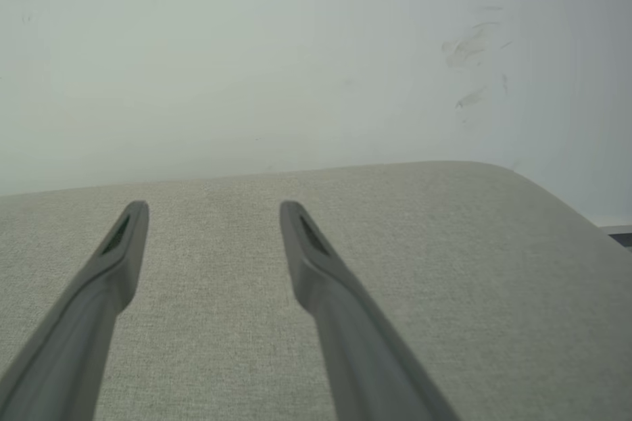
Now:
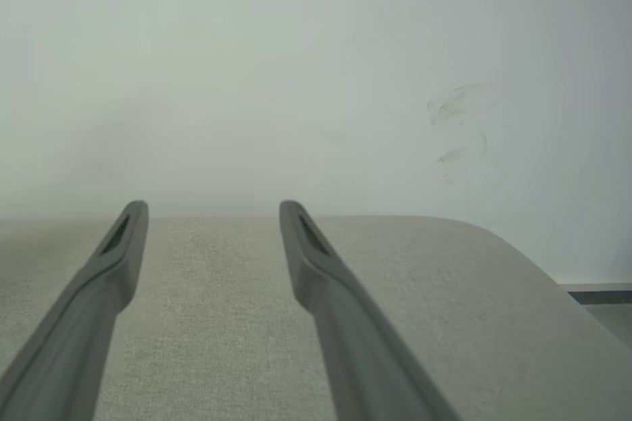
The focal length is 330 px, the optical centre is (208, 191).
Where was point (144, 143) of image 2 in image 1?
[153, 110]
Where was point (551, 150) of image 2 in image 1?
[575, 86]
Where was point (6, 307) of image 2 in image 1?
[32, 269]
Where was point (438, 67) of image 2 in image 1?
[452, 4]
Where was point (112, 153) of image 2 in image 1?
[121, 122]
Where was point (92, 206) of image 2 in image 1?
[107, 178]
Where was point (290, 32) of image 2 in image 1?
out of view
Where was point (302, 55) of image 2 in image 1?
[308, 3]
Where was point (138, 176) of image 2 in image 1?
[149, 145]
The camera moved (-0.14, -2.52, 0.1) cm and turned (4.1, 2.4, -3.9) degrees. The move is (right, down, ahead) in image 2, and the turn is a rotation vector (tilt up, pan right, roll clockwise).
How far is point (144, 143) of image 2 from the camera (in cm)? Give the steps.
In image 1: (153, 110)
Lens distortion: small
Without the rotation = (153, 110) rotated by (-4.1, -2.4, 3.9) degrees = (144, 130)
Shift in y = 130 - 143 = -13 px
Pixels from centre = 130 - 191 = -61 px
Depth = (focal length × move down - pixels from centre × move ahead) / shift = (330 × (-2.52) - (-61) × 0.1) / (-13) = (-831.6 - (-6.1)) / (-13) = -825.5 / (-13) = 63.5 cm
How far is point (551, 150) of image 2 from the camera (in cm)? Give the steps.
In image 1: (575, 86)
Lens distortion: too large to triangulate
Depth by eye ≈ 55.0 cm
